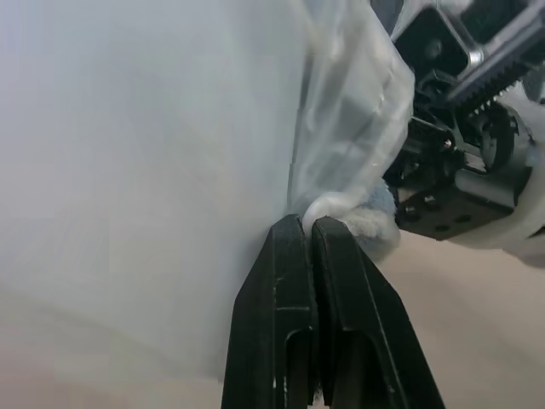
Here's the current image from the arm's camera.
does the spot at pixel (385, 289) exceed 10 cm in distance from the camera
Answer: Nope.
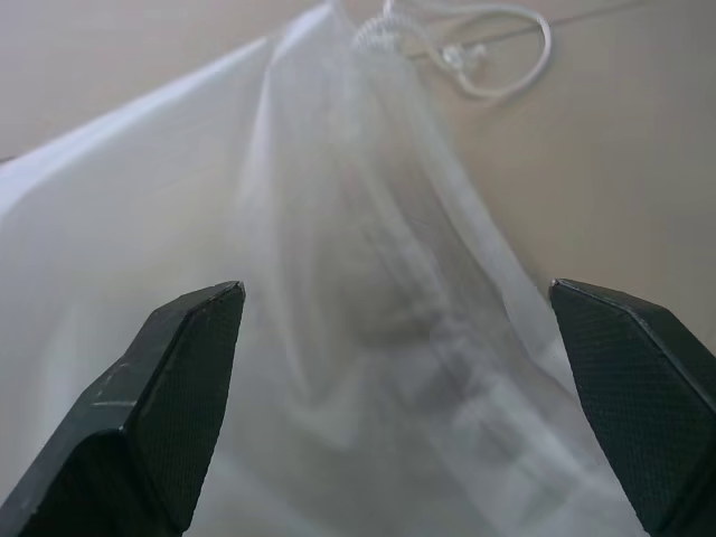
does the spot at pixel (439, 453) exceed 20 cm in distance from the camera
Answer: Nope.
